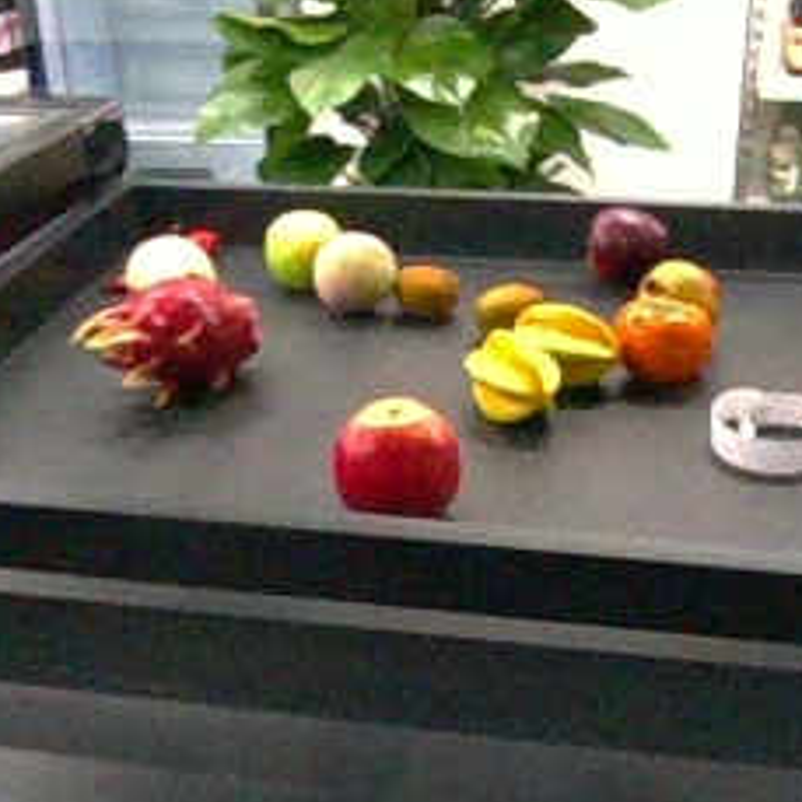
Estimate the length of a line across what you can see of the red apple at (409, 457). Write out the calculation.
True size ≈ 9.0 cm
Endpoints: (334, 457), (460, 457)
Apparent size = 460 − 334 = 126 px
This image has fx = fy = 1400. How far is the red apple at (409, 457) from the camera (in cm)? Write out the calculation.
Distance = focal length × true size ÷ apparent size = 1400 × 9.0 ÷ 126 = 100.0 cm
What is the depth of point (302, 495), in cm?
105.1
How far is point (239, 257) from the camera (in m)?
1.53
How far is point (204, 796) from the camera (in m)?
0.77
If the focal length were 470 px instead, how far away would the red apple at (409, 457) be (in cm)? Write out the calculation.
Distance = focal length × true size ÷ apparent size = 470 × 9.0 ÷ 126 = 33.6 cm
